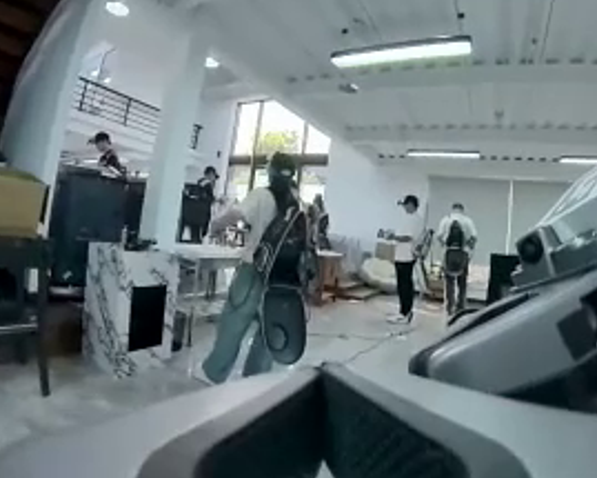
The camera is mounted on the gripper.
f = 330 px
The real-world distance between point (464, 192) and point (200, 218) is approximately 12ft.
In camera coordinates, point (535, 27) has a depth of 7ft.
Measured point to point, point (358, 3) and point (535, 27) are 5ft apart.
